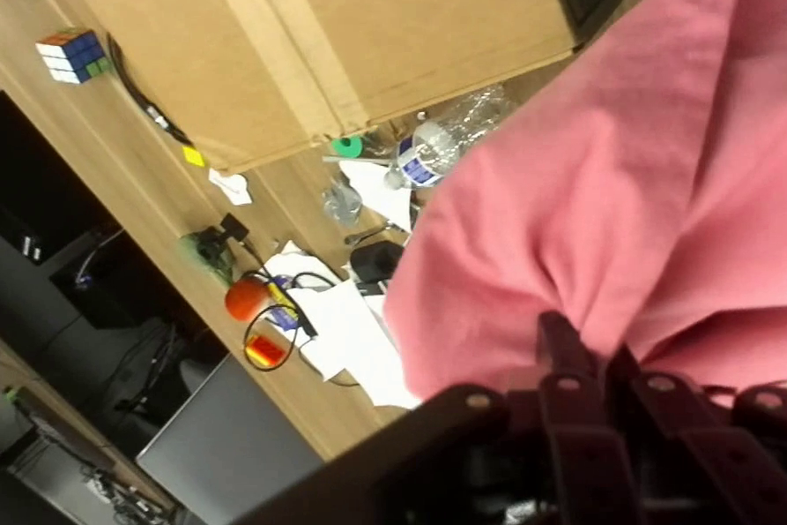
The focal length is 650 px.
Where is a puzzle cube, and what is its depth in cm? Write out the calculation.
Pixel: (76, 60)
Opposite edges: (48, 68), (99, 43)
Size in pixels = √((99 - 48)² + (68 - 43)²) = 57 px
Physical size ≈ 8.0 cm
Distance from the camera = focal length · physical size / size in pixels = 650 · 8.0 / 57 = 91.2 cm
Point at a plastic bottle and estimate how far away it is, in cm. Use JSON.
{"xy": [448, 133], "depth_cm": 71.7}
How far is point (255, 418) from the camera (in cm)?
163.3
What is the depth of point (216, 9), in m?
0.43
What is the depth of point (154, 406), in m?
2.88
